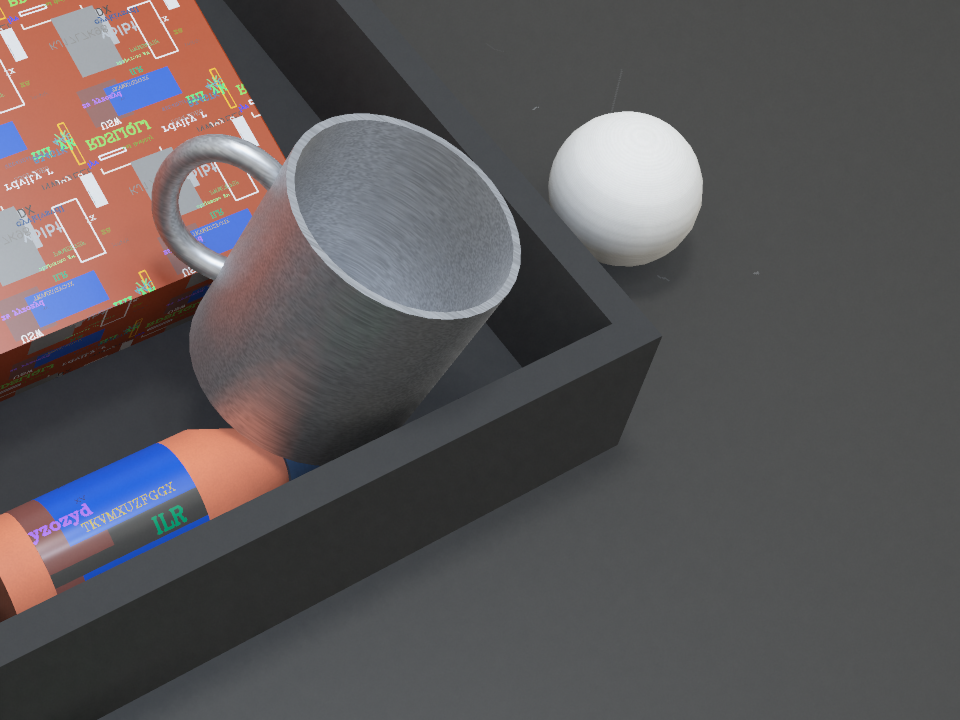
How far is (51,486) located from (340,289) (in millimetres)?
163

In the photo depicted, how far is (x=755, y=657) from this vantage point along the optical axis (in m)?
0.699

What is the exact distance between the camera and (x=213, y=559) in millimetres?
599

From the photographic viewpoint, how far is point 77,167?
2.251 feet

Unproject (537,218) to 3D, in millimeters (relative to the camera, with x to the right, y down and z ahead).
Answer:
(23, -55, 712)

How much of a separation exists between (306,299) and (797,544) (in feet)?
0.798

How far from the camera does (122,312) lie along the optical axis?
0.683 metres

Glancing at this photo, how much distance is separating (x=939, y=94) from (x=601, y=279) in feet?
0.968

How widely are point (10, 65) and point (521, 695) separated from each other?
0.306 meters

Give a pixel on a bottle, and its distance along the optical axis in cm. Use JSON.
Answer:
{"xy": [129, 510], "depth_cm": 63.5}

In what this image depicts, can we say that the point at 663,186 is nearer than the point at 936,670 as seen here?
No

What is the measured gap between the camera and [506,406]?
65.6cm

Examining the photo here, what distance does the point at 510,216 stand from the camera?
0.651 metres

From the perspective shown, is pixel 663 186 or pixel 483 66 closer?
pixel 663 186

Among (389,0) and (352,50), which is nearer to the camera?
(352,50)

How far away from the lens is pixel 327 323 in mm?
610

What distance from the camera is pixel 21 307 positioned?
659 millimetres

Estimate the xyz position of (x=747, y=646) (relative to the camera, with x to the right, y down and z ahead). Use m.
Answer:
(0.103, 0.110, 0.701)
